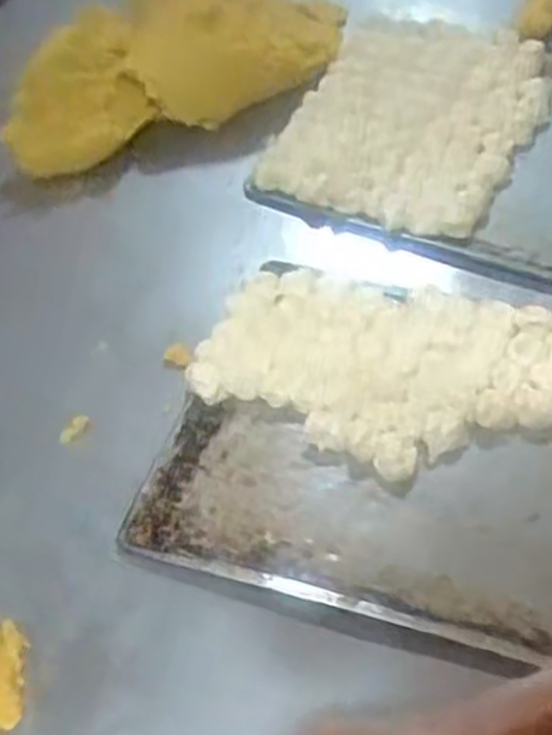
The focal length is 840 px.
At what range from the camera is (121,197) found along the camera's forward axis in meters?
0.914

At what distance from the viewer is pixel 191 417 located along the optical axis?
709 mm

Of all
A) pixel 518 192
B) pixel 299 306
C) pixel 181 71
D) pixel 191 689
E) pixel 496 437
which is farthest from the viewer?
pixel 181 71

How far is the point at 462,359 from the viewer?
28.05 inches

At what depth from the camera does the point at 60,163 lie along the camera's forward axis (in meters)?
0.939

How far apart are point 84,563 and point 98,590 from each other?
0.090 feet

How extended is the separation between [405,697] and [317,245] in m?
0.452

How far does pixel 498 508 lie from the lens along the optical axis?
2.098 feet

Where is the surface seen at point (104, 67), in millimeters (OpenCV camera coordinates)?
(-179, -311, 938)

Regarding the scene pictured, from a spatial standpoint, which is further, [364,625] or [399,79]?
[399,79]

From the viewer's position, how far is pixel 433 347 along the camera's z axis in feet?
2.373

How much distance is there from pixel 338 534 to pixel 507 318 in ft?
0.803

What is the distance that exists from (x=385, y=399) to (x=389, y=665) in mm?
222

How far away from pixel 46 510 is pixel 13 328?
21.7 cm

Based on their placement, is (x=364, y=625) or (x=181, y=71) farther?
(x=181, y=71)

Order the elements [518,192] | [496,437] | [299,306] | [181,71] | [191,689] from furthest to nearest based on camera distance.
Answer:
1. [181,71]
2. [518,192]
3. [299,306]
4. [496,437]
5. [191,689]

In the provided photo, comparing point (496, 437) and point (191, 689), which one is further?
point (496, 437)

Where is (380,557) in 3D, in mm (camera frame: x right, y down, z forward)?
(78, 142, 615)

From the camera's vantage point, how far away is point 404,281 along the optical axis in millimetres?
788

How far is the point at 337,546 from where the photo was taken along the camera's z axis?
62.4 cm

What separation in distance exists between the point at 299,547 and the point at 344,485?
0.068 m

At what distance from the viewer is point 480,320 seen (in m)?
0.731

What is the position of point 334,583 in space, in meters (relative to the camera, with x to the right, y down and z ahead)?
(0.043, 0.158, 0.602)
